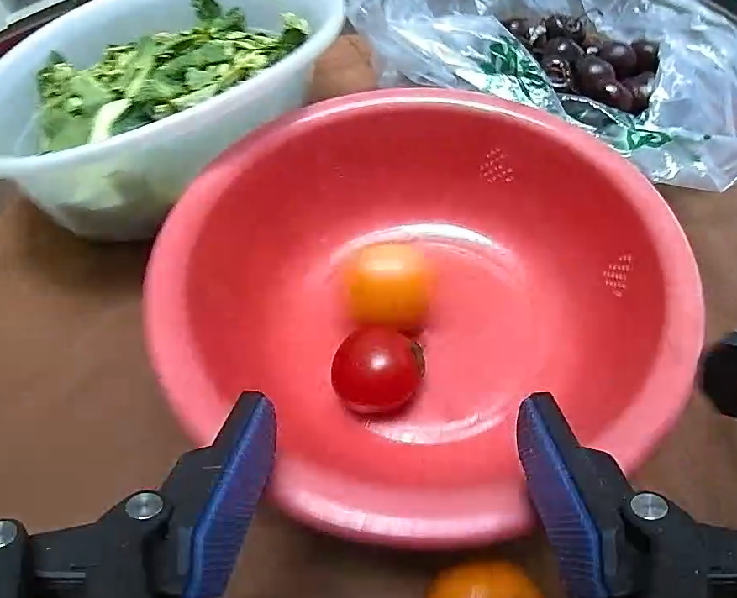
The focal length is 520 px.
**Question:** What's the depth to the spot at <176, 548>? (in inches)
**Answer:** approx. 2.8 in

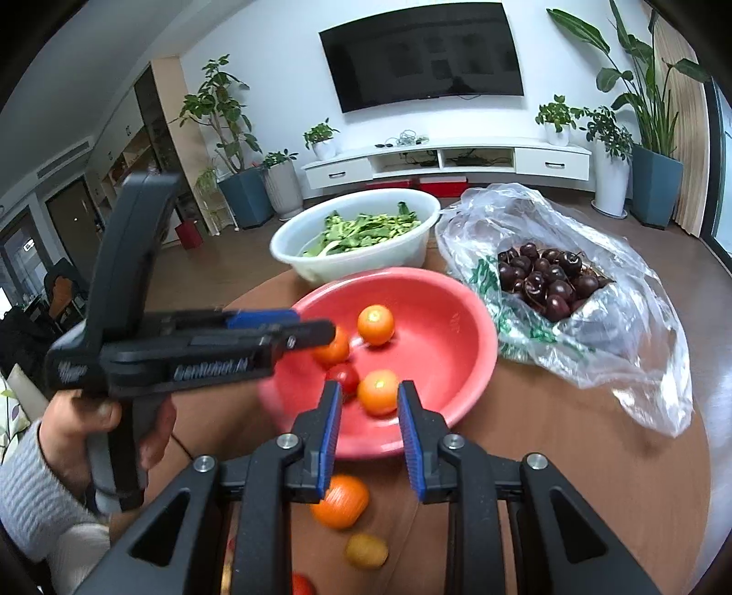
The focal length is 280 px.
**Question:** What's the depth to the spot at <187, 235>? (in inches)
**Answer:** approx. 97.2 in

